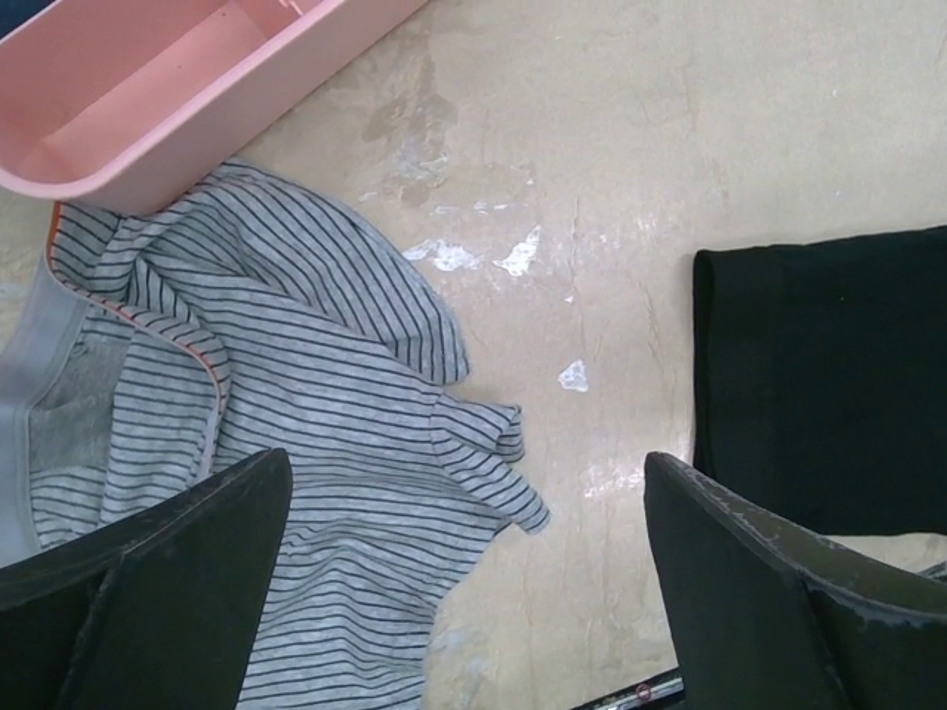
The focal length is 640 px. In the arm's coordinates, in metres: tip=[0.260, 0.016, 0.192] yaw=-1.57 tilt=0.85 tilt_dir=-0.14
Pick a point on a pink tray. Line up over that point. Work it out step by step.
Pink tray: pixel (129, 88)
Where the gripper would land: (423, 408)
Error right in the picture ≈ -0.137 m
Error up in the picture ≈ 0.147 m
Picture right, in the arm's axes = (cos(yaw), sin(yaw)) = (cos(-1.57), sin(-1.57)) = (0.001, -1.000)
Picture up, in the arm's axes = (-sin(yaw), cos(yaw)) = (1.000, 0.001)
Move = error right · picture right + error up · picture up = -0.137 · (0.001, -1.000) + 0.147 · (1.000, 0.001) = (0.147, 0.137) m
New position = tip + move = (0.260, 0.016) + (0.147, 0.137) = (0.407, 0.153) m
Length of the move = √(0.147² + 0.137²) = 0.201 m
Already lined up (within 0.02 m)? 0.201 ≥ 0.02, so no
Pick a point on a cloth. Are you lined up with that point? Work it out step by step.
Cloth: pixel (873, 336)
Where the gripper would land: (423, 408)
Error right in the picture ≈ 0.265 m
Error up in the picture ≈ 0.039 m
Picture right, in the arm's axes = (cos(yaw), sin(yaw)) = (cos(-1.57), sin(-1.57)) = (0.001, -1.000)
Picture up, in the arm's axes = (-sin(yaw), cos(yaw)) = (1.000, 0.001)
Move = error right · picture right + error up · picture up = 0.265 · (0.001, -1.000) + 0.039 · (1.000, 0.001) = (0.039, -0.265) m
New position = tip + move = (0.260, 0.016) + (0.039, -0.265) = (0.299, -0.249) m
Length of the move = √(0.039² + (-0.265)²) = 0.268 m
Lined up (within 0.02 m)? 0.268 ≥ 0.02, so no
